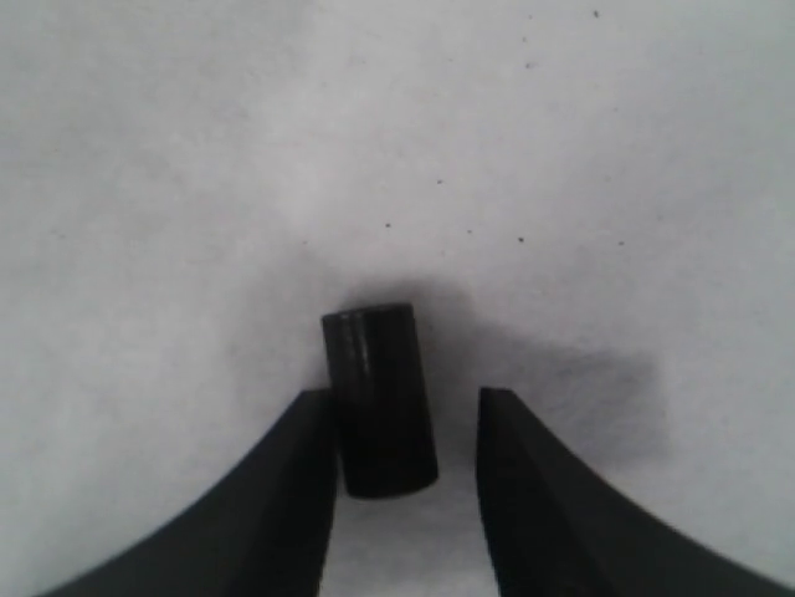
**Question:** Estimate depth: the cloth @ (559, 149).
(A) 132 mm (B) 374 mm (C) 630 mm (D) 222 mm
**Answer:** A

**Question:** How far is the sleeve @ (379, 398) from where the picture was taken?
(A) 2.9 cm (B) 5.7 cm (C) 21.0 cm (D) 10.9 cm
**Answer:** D

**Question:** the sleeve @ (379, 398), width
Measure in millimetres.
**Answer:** 17 mm

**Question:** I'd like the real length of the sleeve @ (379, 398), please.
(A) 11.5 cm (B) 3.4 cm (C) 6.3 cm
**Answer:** B

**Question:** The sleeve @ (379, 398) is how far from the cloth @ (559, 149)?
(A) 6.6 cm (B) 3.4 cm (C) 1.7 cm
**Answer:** A

